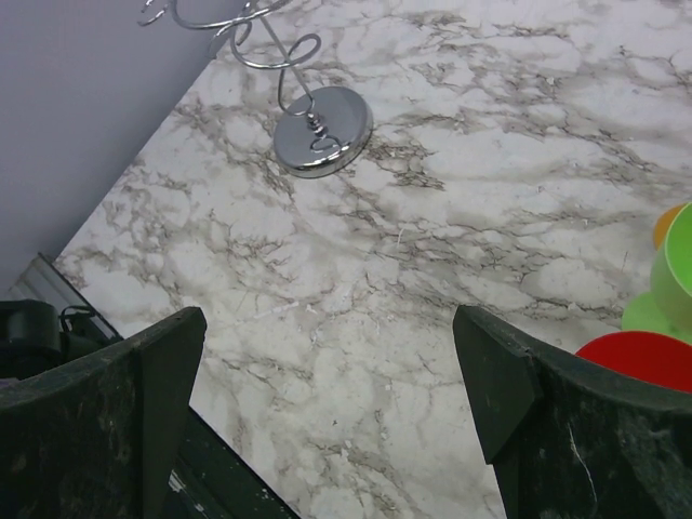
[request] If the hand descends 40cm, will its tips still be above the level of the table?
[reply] No
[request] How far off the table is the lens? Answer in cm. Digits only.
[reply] 42.8
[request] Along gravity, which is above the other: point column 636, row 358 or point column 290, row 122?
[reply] point column 636, row 358
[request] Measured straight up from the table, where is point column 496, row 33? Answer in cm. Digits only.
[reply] 0.0
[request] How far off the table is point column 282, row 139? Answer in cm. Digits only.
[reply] 1.6
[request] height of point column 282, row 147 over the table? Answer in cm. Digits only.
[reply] 1.6
